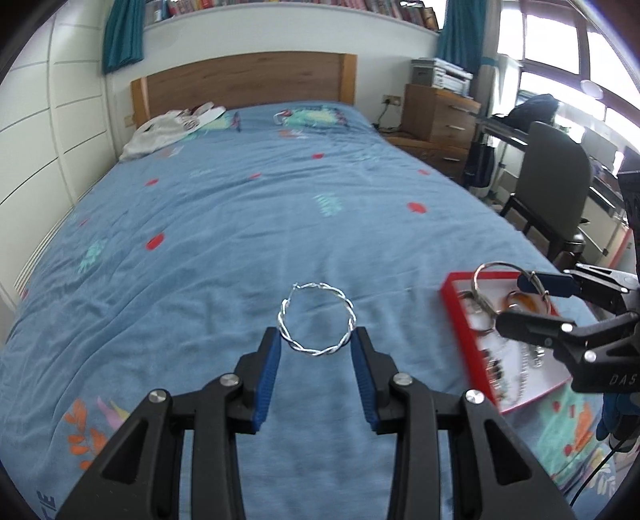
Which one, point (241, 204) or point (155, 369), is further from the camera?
point (241, 204)

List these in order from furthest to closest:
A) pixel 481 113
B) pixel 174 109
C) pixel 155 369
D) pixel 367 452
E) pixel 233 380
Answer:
1. pixel 481 113
2. pixel 174 109
3. pixel 155 369
4. pixel 367 452
5. pixel 233 380

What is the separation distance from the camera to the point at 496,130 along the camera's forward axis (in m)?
1.019

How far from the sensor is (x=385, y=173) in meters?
0.664

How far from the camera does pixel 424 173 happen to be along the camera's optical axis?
708mm

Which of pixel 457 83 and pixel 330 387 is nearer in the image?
pixel 330 387

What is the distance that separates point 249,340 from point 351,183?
46.3cm

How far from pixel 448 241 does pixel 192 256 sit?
45.2 centimetres

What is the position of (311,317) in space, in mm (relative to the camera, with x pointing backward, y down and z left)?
(-291, 57, 6)

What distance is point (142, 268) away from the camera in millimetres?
330

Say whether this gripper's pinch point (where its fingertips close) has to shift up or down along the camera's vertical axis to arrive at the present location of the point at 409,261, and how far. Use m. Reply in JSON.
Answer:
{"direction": "up", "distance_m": 0.048}

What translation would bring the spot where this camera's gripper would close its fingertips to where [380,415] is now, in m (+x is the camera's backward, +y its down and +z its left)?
(0.064, 0.012, -0.020)

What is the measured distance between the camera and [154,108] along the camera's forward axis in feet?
3.656

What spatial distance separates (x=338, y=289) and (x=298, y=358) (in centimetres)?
10.6

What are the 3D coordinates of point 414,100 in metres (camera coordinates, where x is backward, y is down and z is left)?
(-1.437, -1.283, -0.742)

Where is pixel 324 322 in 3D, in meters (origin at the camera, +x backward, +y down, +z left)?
(-0.286, 0.063, -0.009)

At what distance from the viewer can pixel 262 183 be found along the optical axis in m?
0.559

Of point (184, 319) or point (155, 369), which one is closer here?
point (155, 369)

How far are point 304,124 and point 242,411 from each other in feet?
4.237

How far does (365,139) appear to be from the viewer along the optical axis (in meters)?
1.000

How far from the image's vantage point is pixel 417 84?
1.368 m

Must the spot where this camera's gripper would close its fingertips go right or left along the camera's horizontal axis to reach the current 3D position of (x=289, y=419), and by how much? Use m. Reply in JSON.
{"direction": "left", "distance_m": 0.027}

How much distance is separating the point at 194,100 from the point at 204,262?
1511 millimetres

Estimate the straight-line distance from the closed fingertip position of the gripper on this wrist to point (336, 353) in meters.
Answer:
0.139

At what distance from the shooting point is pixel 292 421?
20.4 centimetres

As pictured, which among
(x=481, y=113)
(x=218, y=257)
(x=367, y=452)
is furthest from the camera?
(x=481, y=113)

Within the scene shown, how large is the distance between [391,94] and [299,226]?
1798 millimetres
